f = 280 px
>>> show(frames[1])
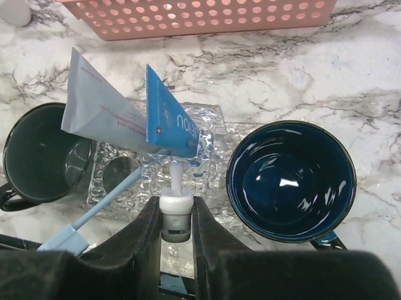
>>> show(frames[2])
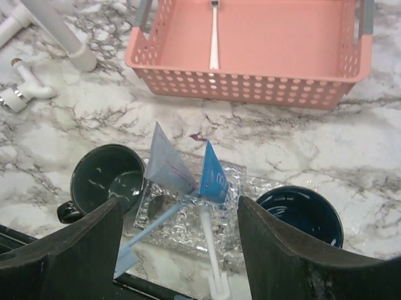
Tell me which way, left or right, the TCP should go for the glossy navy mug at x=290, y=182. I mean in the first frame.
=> right
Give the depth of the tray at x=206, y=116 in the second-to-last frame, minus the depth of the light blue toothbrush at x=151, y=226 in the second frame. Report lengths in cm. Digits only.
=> -6.5
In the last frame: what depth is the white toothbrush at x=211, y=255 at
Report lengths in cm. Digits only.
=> 25.3
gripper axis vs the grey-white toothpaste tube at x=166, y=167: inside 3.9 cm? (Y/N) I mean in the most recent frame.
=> N
